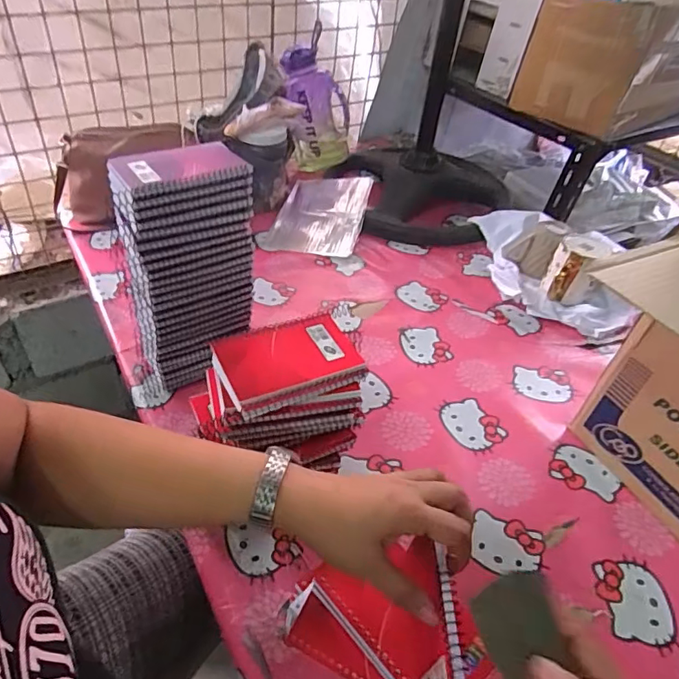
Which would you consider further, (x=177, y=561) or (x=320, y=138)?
(x=320, y=138)

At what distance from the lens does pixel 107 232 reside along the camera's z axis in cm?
92.5

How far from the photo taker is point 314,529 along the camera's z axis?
0.345m

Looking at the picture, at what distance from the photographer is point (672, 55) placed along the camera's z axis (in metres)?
1.053

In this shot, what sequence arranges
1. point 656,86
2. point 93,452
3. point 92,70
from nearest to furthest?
point 93,452
point 92,70
point 656,86

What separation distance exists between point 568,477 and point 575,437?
6.8 centimetres

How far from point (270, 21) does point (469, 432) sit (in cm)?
91.6

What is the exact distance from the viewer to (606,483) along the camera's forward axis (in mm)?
638

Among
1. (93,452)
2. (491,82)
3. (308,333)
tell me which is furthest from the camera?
(491,82)

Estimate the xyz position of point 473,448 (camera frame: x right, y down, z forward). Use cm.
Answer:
(16.8, 14.0, 66.3)

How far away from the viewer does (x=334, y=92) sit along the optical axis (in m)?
1.151

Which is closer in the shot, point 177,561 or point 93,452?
point 93,452

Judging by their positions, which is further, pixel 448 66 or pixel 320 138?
pixel 448 66

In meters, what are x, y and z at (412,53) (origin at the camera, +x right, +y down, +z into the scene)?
(0.173, -0.702, 1.312)

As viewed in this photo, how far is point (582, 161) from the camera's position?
106.8 centimetres

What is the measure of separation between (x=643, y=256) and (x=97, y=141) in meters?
0.840

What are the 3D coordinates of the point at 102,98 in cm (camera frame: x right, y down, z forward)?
(-45.7, -46.1, 95.9)

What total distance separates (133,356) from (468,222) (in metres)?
0.706

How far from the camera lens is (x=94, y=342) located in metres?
1.142

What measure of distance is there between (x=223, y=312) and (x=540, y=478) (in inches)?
17.26

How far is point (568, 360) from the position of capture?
2.629 ft

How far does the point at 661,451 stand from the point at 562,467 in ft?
0.342

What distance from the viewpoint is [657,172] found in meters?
1.669
